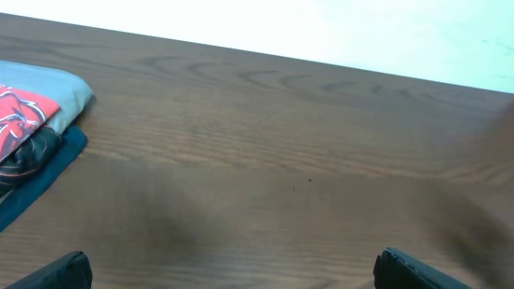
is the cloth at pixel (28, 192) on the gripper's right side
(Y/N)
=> N
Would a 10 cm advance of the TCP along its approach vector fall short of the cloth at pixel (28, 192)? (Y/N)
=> Y
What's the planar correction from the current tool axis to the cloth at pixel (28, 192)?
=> left: 25.0 cm; down: 12.5 cm
